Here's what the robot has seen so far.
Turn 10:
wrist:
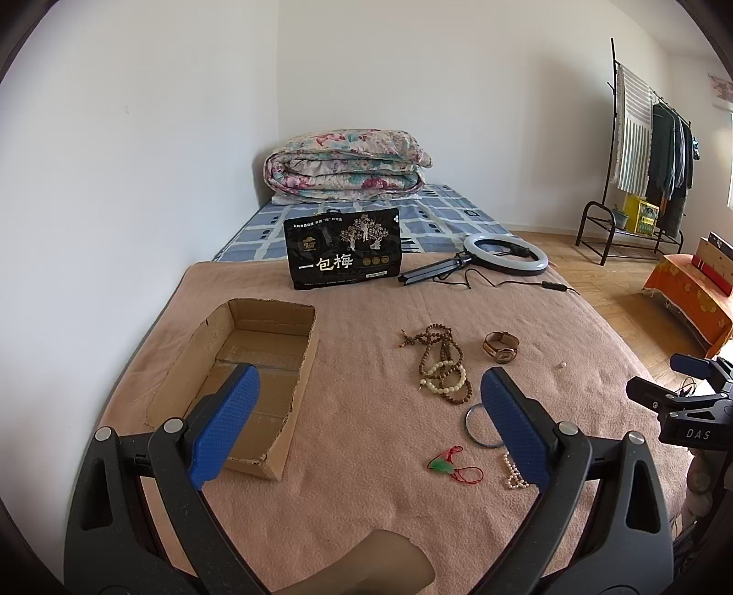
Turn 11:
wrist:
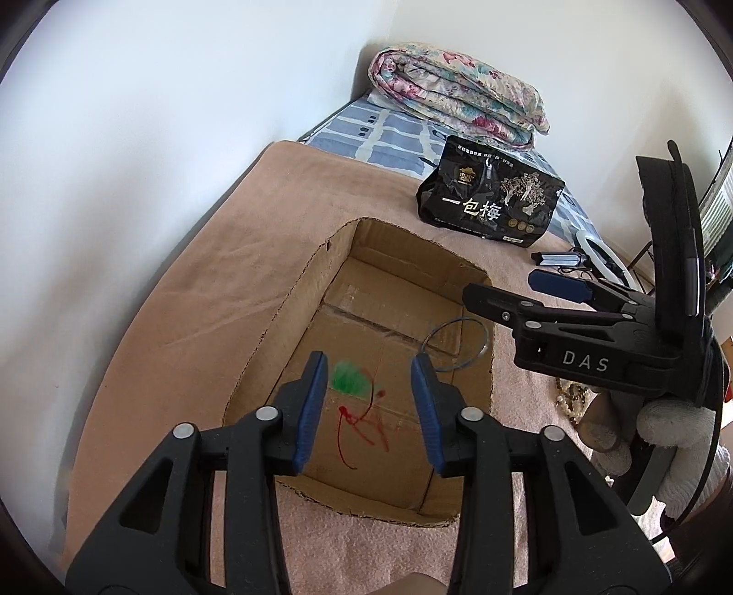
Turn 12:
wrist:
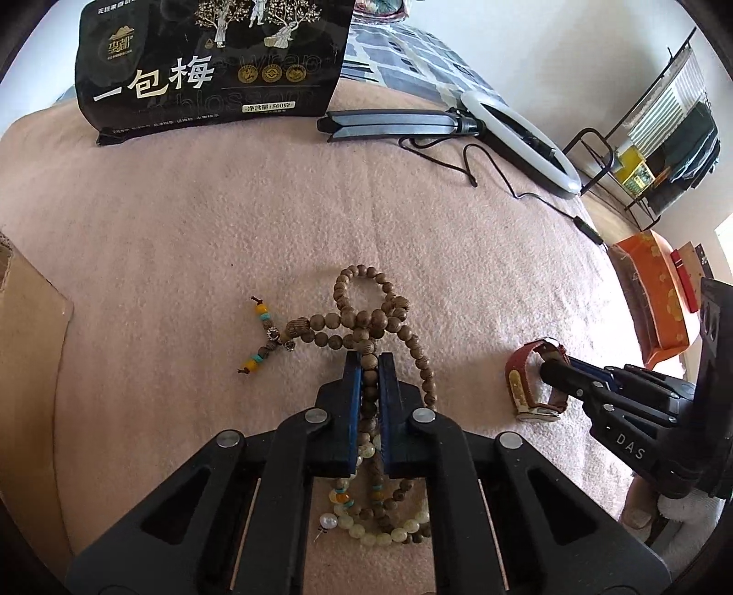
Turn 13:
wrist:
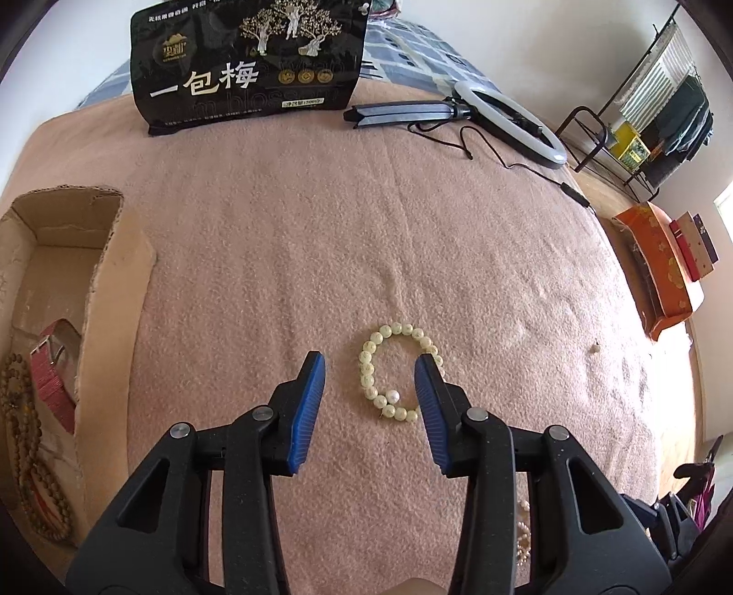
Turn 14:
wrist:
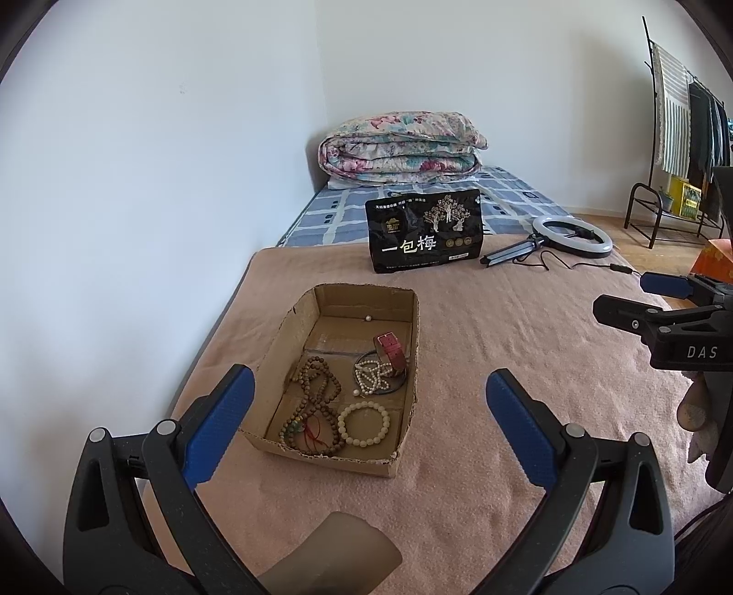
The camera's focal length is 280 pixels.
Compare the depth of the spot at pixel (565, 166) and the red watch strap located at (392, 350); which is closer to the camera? the red watch strap located at (392, 350)
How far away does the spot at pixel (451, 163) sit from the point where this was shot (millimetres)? approx. 1122 mm
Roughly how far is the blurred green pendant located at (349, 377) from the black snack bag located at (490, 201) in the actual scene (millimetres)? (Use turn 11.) approx. 349 mm
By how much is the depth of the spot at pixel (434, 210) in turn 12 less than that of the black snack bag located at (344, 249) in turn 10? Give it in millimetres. 357 mm
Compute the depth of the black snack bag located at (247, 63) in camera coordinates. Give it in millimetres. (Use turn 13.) approx. 188 mm
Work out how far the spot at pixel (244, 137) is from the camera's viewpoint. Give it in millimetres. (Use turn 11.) approx. 370 mm
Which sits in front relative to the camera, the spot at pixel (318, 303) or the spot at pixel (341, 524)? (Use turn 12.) the spot at pixel (341, 524)
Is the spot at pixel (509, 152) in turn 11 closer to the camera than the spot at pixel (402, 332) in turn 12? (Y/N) N
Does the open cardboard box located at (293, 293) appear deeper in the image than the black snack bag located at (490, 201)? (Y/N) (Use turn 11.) N
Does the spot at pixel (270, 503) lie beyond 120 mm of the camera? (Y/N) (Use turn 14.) Y
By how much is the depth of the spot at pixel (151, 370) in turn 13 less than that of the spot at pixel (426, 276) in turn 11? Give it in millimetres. 199 mm
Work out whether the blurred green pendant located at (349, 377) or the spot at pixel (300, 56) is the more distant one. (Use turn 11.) the spot at pixel (300, 56)
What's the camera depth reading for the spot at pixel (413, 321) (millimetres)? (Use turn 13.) approx. 188 mm
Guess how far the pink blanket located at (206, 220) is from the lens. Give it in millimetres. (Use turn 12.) approx. 149 mm
